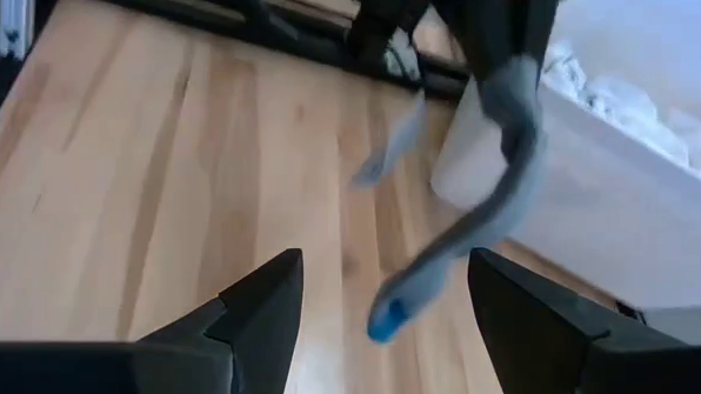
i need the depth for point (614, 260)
That's 0.434 m.
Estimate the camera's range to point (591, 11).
Around 0.489 m.
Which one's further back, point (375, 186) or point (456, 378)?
Point (375, 186), I'd say.
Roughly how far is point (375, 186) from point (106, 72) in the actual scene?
It comes to 0.311 m.
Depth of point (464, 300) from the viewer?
It's about 0.426 m away.
